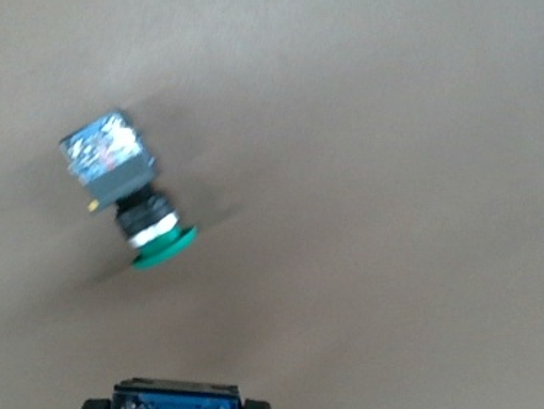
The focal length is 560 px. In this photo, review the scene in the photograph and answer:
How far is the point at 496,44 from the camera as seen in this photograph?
320 mm

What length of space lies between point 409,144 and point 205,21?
130 millimetres

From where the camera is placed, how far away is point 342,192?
0.323 meters

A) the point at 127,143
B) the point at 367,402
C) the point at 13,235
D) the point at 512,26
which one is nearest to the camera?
the point at 127,143

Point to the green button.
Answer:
(130, 192)

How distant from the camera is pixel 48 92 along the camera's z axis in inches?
11.33

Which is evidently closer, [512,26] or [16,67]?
[16,67]

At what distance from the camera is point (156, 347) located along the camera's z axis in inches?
12.74

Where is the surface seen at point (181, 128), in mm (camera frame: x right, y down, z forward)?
(-49, -41, 302)

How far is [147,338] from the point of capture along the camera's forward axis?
0.322 metres

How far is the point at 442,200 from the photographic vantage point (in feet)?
1.093

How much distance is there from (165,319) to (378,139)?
159 mm

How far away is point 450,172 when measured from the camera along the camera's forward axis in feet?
1.085

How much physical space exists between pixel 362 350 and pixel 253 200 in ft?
0.378

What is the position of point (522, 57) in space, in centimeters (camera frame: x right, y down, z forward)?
(13.6, -8.0, 32.4)

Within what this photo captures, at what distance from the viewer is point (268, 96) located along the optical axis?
12.06 inches

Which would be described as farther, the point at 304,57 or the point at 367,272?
the point at 367,272

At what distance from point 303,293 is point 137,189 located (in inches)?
4.60
